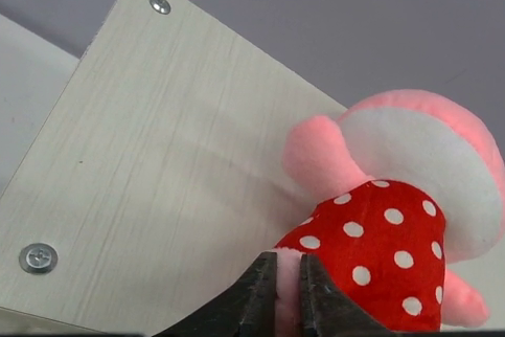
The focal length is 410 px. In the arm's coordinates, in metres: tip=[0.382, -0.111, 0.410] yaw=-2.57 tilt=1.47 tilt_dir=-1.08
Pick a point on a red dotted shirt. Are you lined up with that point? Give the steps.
Red dotted shirt: pixel (375, 237)
Spot straight below the gripper: (289, 260)
Gap right in the picture ≈ 0.036 m
Gap up in the picture ≈ 0.017 m
Picture right, in the arm's axes = (cos(yaw), sin(yaw)) = (cos(-2.57), sin(-2.57)) = (-0.841, -0.541)
Picture up, in the arm's axes = (-sin(yaw), cos(yaw)) = (0.541, -0.841)
Move = gap right * picture right + gap up * picture up = 0.036 * (-0.841, -0.541) + 0.017 * (0.541, -0.841) = (-0.021, -0.034) m
Target = tip + move = (0.382, -0.111) + (-0.021, -0.034) = (0.361, -0.145) m
Length of the move = sqrt((-0.021)^2 + (-0.034)^2) = 0.040 m
Lined up (within 0.02 m)? 0.040 >= 0.02, so no
